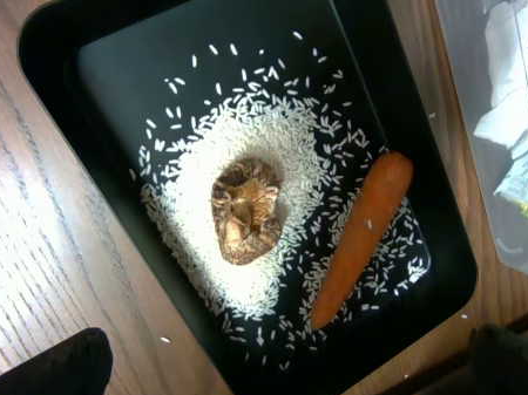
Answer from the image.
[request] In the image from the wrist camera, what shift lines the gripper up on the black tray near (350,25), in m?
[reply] 0.038 meters right / 0.073 meters up.
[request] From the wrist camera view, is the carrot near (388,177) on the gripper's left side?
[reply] No.
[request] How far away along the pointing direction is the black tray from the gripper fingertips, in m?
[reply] 0.203 meters.
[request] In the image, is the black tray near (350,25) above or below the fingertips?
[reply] Above.
